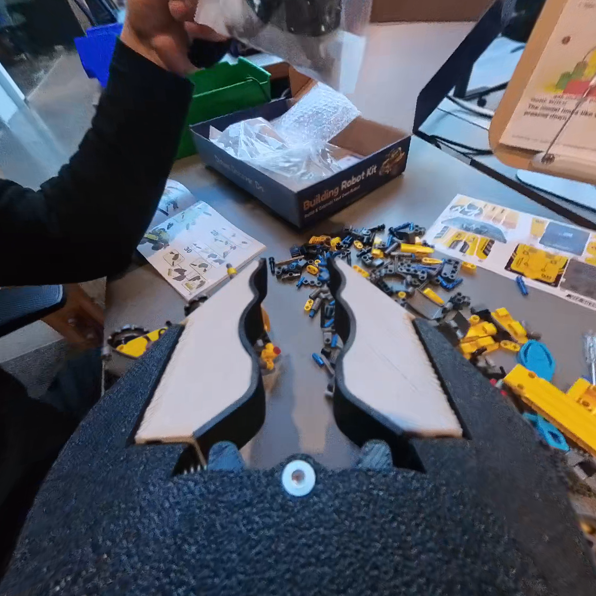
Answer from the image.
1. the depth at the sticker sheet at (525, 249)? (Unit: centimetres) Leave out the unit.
34.4
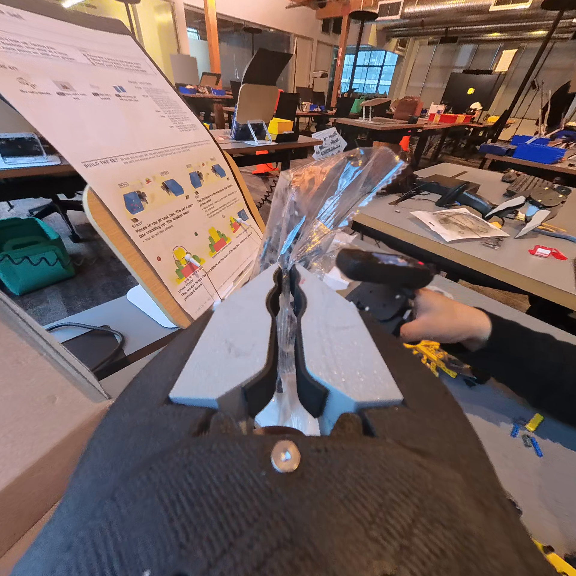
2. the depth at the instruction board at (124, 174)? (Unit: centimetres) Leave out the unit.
31.2
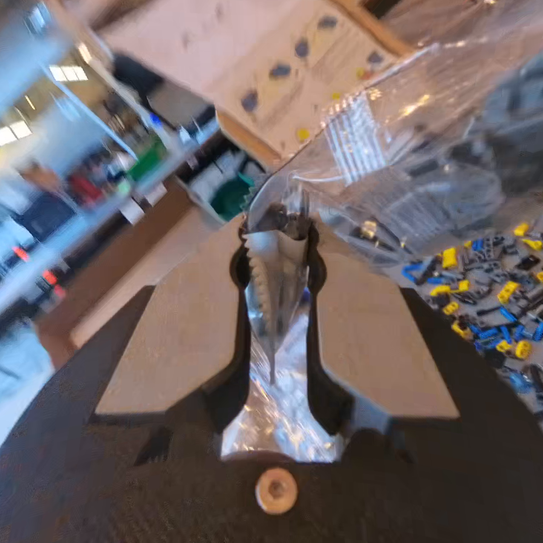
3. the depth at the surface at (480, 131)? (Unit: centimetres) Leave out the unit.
10.2
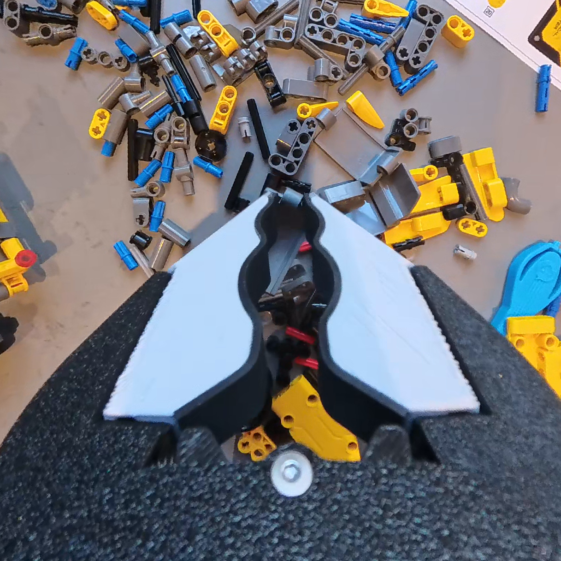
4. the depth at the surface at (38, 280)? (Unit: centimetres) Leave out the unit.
19.8
